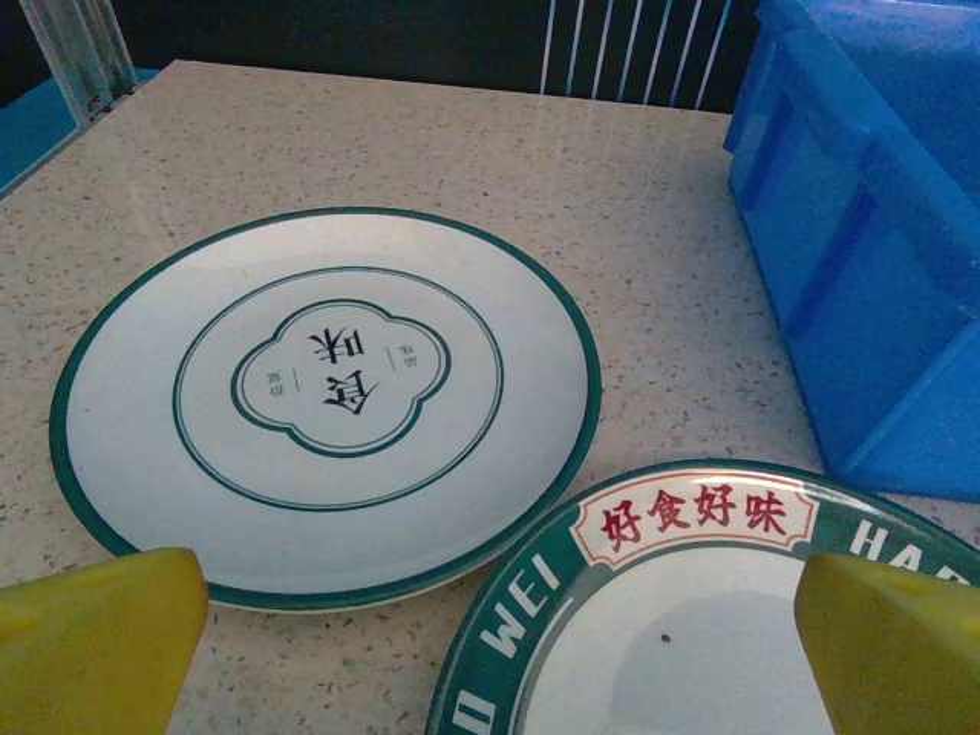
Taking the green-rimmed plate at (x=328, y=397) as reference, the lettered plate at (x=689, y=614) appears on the right side in the photo.
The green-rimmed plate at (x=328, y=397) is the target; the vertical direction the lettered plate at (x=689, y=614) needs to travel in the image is up.
